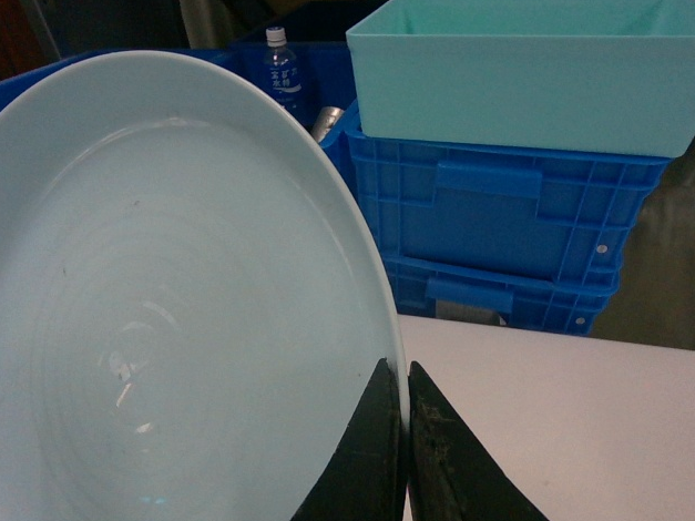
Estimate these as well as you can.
Input: So how far away from us is the pale blue tray near (x=173, y=330) in this picture (centimetres)?
Output: about 12.8 cm
Input: So how far away from us is the spot at (x=26, y=43) in this picture (centimetres)?
Output: about 92.5 cm
Input: So how far away from us is the white table near (x=571, y=418) in this picture (centimetres)?
Output: about 43.1 cm
Input: So how far away from us is the spot at (x=501, y=94) in this picture (centimetres)?
Output: about 40.0 cm
Input: So how far away from us is the spot at (x=99, y=201) in this picture (centimetres)?
Output: about 14.1 cm
Input: So how far away from us is the spot at (x=472, y=246) in this picture (centimetres)?
Output: about 51.7 cm
Input: need distance the white table near (x=571, y=418) to the pale blue tray near (x=173, y=330)
In centimetres, please.
Output: about 43.0 cm
